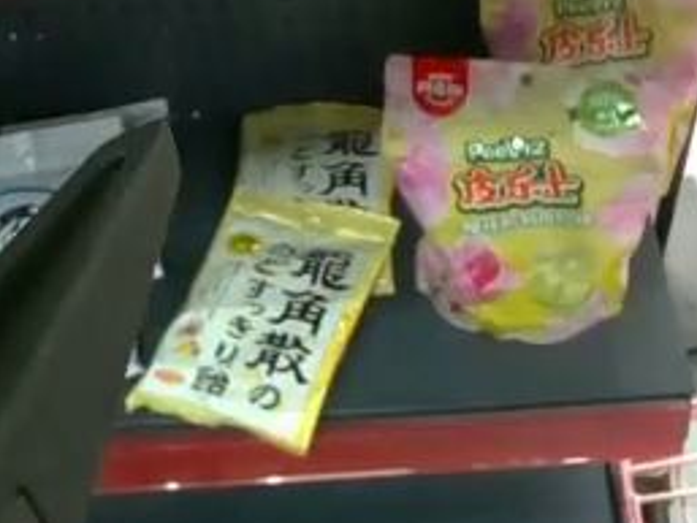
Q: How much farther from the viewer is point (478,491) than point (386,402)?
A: 32.6 cm
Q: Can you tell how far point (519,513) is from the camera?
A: 96.2 cm
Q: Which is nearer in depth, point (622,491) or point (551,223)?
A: Point (551,223)
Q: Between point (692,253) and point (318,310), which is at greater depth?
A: Point (692,253)
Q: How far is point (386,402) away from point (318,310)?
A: 8.2 cm
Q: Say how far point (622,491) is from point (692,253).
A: 26.6 cm
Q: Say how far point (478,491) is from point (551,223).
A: 49.1 cm
